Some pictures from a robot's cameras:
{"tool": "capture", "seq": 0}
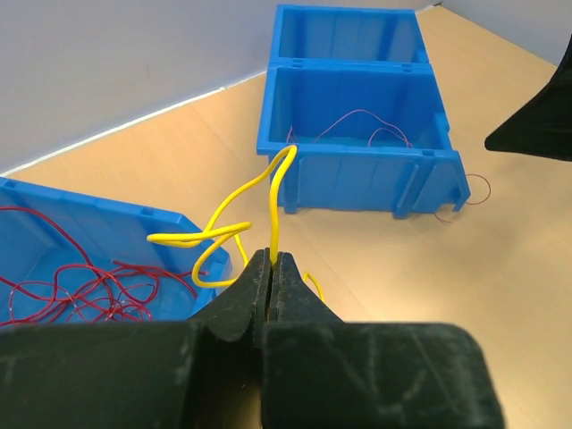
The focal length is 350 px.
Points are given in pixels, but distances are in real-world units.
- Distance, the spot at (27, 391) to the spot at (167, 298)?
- 0.363 meters
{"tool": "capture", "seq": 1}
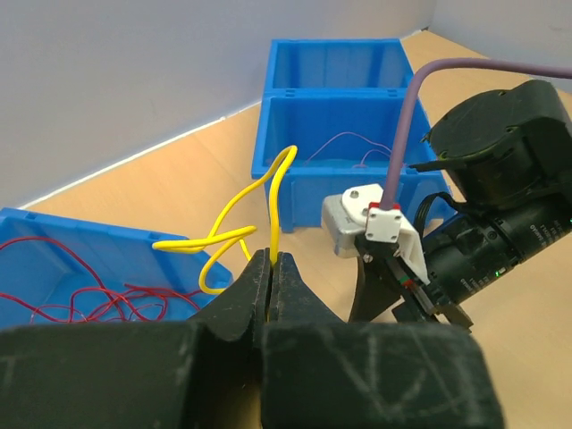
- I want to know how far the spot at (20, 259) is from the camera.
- 0.363 meters
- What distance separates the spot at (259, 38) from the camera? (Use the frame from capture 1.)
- 0.569 meters
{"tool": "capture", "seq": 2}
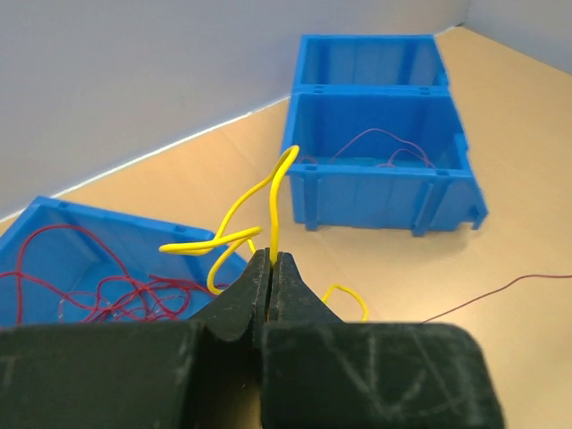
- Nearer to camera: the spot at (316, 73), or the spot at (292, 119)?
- The spot at (292, 119)
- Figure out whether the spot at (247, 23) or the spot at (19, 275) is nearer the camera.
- The spot at (19, 275)
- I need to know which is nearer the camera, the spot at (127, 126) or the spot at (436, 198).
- The spot at (436, 198)
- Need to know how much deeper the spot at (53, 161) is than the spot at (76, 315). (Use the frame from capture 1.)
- 0.100 meters
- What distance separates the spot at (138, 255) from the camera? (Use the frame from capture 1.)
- 0.354 meters
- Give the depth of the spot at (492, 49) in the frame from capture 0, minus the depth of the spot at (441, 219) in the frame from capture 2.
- 0.238 meters
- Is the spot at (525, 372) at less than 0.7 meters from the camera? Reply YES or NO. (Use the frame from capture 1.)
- YES
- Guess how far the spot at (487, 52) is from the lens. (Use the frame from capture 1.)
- 0.733 meters
